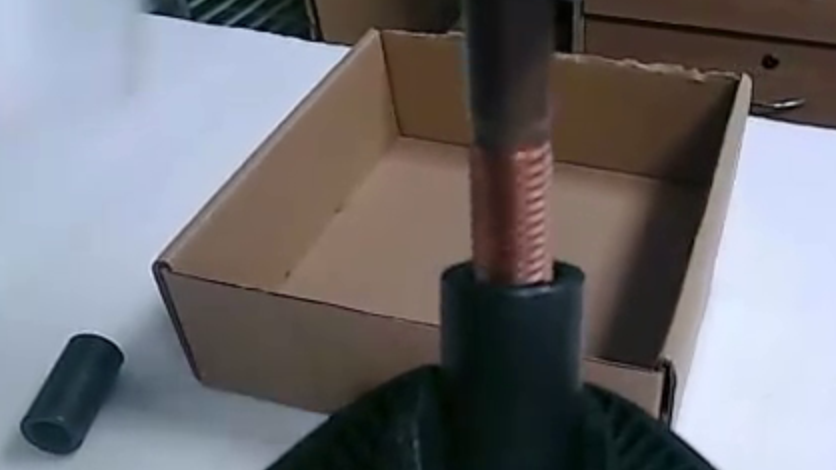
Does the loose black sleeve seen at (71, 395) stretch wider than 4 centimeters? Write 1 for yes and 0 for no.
0
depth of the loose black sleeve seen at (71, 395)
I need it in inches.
11 inches
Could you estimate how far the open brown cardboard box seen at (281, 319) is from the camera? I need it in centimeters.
26 centimeters
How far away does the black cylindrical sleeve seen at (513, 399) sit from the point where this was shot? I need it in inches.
5 inches
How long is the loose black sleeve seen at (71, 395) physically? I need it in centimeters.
4 centimeters
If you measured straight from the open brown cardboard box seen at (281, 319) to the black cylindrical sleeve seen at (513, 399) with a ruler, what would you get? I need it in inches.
6 inches
